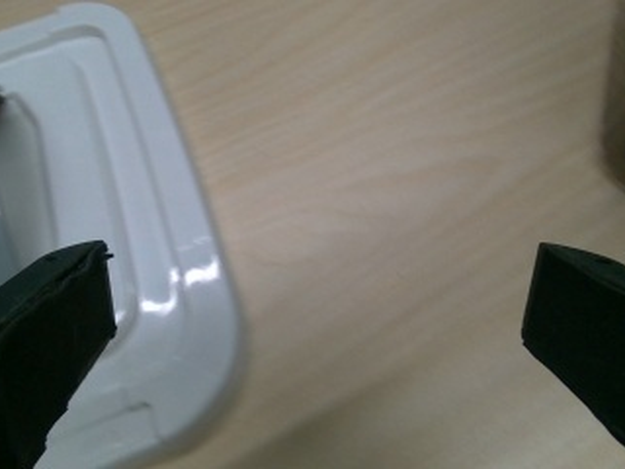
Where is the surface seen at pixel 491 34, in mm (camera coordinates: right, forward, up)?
(95, 234, 107)

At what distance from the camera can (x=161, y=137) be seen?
0.632 ft

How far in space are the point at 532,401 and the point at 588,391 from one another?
0.286ft

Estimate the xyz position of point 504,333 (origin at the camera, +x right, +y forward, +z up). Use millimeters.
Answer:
(71, 163, -37)

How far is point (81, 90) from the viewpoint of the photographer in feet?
0.697

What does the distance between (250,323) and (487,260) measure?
9.8cm

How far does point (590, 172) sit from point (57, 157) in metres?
0.244

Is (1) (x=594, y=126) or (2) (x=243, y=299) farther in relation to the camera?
(1) (x=594, y=126)

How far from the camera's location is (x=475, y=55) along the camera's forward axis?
0.226m

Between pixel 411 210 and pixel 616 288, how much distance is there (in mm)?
117

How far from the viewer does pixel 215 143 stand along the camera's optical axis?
200 millimetres

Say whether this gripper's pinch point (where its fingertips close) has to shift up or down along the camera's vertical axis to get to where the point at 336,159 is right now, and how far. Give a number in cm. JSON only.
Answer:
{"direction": "up", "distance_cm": 4.2}

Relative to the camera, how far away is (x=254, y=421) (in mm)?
148

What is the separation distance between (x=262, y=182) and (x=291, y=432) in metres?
0.104

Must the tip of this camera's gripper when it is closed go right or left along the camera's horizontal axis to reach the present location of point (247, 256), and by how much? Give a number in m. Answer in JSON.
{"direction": "left", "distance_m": 0.028}

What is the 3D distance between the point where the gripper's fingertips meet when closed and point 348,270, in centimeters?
6.1

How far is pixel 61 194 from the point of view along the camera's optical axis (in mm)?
185

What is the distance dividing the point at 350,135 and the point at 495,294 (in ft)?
0.306

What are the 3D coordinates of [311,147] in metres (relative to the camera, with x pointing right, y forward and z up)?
(-0.001, 0.199, 0.041)

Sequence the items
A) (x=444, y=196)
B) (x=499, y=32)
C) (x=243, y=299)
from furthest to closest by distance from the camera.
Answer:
(x=499, y=32) > (x=444, y=196) > (x=243, y=299)

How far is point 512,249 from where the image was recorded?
0.585 ft

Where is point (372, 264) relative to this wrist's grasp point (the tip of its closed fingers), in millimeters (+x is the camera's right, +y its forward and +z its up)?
(23, 60, -5)

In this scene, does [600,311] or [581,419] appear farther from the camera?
[581,419]

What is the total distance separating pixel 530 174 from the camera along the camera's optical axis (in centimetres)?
19.4

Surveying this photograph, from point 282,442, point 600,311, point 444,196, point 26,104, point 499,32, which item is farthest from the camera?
point 499,32

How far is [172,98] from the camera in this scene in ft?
0.699
